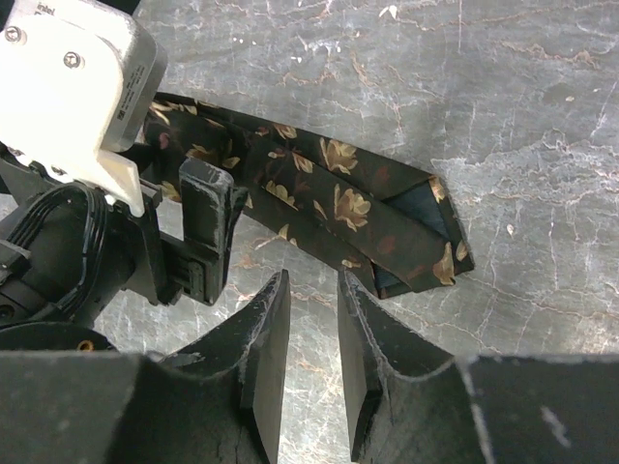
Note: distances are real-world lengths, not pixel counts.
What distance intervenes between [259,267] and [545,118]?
20.4 cm

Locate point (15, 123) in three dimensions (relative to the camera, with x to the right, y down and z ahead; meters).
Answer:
(-0.096, -0.036, 0.138)

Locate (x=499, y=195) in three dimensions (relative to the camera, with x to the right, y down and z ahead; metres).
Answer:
(0.106, -0.020, 0.230)

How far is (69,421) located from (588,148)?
0.814ft

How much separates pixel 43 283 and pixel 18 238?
22 mm

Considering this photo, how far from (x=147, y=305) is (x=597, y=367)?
370 millimetres

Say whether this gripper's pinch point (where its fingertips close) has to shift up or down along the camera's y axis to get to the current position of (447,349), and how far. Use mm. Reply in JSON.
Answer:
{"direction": "down", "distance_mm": 50}

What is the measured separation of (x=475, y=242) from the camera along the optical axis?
0.235 metres

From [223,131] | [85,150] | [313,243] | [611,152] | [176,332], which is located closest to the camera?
[85,150]

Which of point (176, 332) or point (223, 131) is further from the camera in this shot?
point (176, 332)

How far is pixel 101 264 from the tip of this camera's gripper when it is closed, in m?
0.094

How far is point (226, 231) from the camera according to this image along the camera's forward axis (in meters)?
0.204

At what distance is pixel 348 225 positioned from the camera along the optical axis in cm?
25.7

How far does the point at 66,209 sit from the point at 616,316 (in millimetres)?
258

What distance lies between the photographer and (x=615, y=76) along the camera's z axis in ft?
0.679

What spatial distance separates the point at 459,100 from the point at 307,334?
0.582 ft

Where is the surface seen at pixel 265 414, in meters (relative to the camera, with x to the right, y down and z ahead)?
(-0.009, 0.038, 0.086)

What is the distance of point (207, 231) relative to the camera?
200 mm

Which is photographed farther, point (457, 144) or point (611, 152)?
point (457, 144)

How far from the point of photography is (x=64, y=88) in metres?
0.125

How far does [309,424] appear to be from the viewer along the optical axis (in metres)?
0.277

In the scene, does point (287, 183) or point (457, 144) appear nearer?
point (457, 144)

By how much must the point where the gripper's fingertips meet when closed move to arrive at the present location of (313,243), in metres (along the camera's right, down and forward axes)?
(0.002, -0.010, 0.129)

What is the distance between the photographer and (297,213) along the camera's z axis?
283 millimetres

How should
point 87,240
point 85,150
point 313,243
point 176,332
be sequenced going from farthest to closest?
point 176,332 > point 313,243 > point 87,240 > point 85,150

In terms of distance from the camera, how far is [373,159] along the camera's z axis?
0.863 feet

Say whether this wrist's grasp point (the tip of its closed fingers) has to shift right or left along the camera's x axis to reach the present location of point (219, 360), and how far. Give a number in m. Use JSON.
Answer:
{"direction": "left", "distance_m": 0.017}
